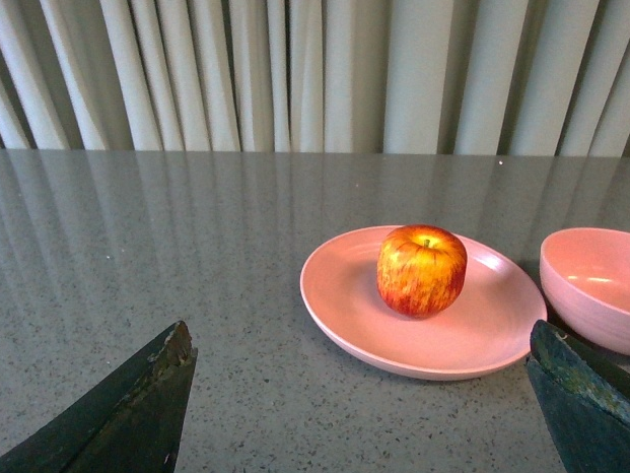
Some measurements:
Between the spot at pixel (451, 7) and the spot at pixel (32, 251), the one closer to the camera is the spot at pixel (32, 251).
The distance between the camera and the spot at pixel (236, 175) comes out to 0.624 m.
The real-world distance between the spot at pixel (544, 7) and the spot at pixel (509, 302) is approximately 0.533 m.
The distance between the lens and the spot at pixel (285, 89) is 0.671 m.
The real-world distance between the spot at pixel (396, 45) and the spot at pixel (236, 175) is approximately 0.329 m.
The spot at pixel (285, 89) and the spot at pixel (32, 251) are 0.435 m apart.
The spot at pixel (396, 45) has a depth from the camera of 0.650 m.
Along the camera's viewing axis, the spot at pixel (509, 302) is 0.330 m out.
